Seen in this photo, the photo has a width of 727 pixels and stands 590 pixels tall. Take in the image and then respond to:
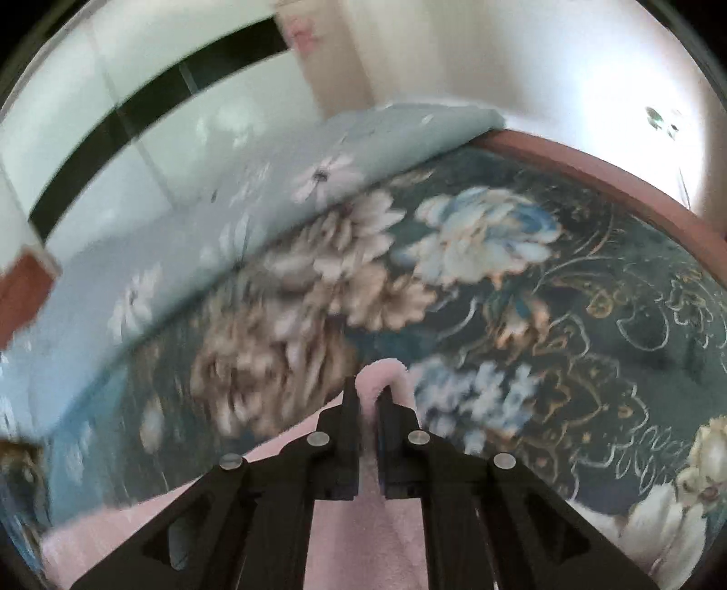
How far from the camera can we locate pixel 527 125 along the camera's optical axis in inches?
47.86

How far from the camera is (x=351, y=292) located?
0.300 m

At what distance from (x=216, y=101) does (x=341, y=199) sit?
138.6 centimetres

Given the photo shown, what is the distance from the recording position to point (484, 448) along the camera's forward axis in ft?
0.505

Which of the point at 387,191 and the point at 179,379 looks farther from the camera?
the point at 387,191

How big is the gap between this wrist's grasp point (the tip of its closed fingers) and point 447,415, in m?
0.086

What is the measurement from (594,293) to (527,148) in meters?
0.360

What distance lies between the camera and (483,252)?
26.5 centimetres

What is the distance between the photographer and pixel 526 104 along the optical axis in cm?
109.8

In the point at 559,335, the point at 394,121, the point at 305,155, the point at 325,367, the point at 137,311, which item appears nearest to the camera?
the point at 559,335

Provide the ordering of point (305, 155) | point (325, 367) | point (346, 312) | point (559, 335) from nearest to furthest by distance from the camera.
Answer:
point (559, 335)
point (325, 367)
point (346, 312)
point (305, 155)

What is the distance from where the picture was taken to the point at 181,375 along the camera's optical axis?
317 mm

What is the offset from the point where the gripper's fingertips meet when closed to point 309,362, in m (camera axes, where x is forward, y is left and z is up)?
(0.128, 0.051, -0.011)

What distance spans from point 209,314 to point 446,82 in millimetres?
2340

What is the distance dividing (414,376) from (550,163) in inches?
16.66

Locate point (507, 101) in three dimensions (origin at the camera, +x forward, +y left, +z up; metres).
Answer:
(1.214, -0.933, 1.351)

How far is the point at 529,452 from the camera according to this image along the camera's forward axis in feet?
0.454

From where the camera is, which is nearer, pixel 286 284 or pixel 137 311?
pixel 286 284

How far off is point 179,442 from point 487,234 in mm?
421

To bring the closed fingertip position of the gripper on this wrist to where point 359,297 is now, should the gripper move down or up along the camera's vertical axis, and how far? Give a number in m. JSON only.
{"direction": "up", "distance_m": 0.052}

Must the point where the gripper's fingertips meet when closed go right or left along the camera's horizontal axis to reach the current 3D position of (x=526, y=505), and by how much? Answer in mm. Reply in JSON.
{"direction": "right", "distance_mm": 38}

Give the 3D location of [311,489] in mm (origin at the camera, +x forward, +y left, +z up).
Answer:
(63, 14, -48)

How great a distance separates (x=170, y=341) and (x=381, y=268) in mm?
364

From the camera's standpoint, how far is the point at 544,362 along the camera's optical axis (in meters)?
0.172

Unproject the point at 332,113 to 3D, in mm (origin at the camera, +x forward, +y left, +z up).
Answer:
(1518, 196, 1338)

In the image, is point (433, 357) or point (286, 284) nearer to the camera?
point (433, 357)

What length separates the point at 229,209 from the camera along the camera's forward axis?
52.4cm
